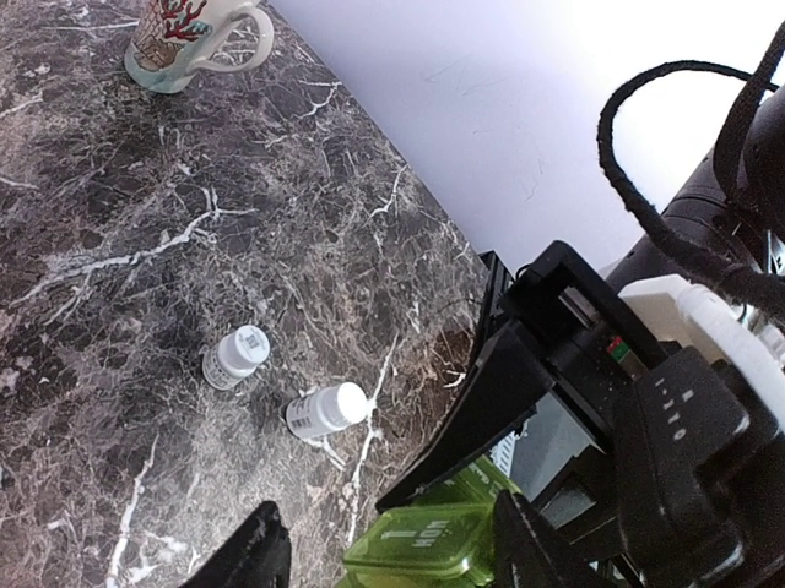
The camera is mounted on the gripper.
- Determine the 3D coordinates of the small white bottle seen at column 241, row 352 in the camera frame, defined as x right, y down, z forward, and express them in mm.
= -85, 34, 242
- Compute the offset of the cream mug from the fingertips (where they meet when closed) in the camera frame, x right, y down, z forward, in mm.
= -171, -269, 183
